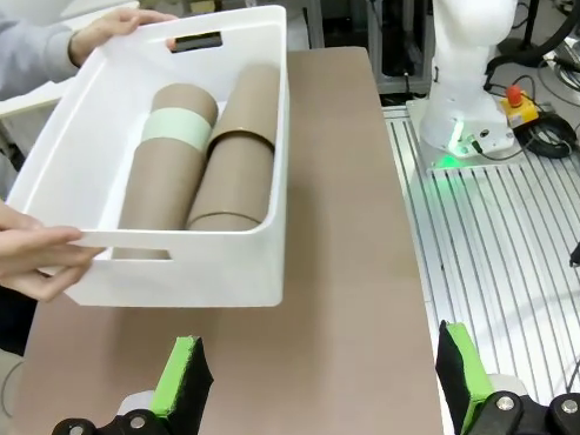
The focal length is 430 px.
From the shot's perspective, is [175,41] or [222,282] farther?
[175,41]

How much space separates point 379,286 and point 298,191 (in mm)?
216

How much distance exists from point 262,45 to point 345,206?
11.06 inches

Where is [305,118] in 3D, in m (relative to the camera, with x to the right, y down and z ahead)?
(0.030, -0.194, 0.817)

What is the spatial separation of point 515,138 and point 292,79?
0.548 meters

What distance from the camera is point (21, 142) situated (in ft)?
6.692

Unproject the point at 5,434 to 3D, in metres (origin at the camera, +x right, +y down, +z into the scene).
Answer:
(-1.158, 0.895, 1.301)

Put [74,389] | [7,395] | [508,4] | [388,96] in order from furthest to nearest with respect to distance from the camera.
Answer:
[388,96], [7,395], [508,4], [74,389]

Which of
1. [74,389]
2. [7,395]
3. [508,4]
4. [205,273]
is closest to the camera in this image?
[205,273]

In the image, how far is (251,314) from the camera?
1.880 ft

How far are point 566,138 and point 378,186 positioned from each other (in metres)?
0.590

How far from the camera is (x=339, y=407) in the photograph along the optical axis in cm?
48.1

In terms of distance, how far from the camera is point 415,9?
229.3 centimetres

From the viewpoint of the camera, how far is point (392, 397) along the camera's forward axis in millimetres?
480

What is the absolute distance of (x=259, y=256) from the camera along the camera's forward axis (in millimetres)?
327

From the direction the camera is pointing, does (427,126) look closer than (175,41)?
No

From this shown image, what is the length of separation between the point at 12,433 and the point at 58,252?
408 millimetres

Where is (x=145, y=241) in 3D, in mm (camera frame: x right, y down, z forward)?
(-107, 18, 303)

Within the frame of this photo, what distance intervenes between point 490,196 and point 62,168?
0.783 meters

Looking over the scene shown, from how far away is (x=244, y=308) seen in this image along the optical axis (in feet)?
1.897

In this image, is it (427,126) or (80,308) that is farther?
(427,126)

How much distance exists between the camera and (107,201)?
1.577 ft

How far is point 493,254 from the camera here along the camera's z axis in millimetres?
742
